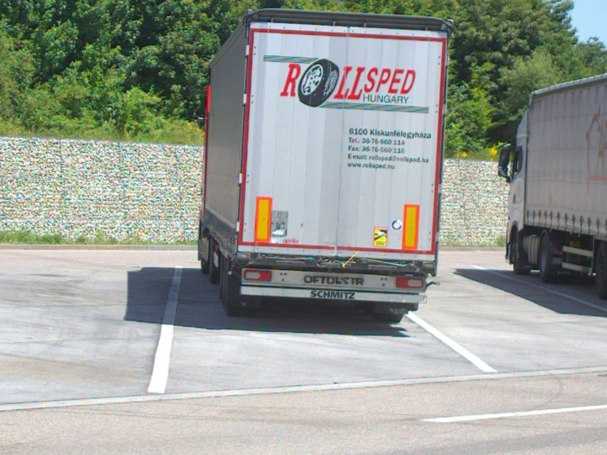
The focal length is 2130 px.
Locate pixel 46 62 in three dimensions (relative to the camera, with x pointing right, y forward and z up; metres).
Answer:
(-6.73, 55.51, 4.29)

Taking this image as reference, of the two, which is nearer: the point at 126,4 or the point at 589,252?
the point at 589,252

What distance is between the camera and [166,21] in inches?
2360

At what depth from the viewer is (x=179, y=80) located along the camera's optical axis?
59928 mm

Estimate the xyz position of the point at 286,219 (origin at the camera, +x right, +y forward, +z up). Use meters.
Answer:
(-0.21, 26.67, 0.10)

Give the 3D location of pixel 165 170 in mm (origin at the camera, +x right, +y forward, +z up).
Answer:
(-3586, 55236, 1471)

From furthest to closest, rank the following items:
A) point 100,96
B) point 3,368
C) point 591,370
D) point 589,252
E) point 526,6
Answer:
point 526,6
point 100,96
point 589,252
point 591,370
point 3,368

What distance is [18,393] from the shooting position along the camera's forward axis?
18.4 meters

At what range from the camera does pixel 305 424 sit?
16.2 metres

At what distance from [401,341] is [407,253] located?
44.7 inches

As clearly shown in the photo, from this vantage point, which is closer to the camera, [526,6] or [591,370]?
[591,370]

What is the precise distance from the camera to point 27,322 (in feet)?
86.2

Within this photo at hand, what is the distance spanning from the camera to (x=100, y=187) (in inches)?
2101

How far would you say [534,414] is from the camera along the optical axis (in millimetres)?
17314

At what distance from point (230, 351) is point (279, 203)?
3576 millimetres

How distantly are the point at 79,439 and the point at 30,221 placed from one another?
122 ft

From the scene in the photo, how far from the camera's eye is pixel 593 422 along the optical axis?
54.7 ft

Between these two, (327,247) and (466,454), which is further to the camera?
(327,247)

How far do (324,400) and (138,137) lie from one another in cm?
3875

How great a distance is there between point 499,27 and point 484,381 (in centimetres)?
5039

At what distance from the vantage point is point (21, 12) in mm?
55991

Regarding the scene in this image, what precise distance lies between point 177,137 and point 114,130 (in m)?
1.78

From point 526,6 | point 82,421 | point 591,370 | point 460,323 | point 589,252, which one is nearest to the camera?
point 82,421
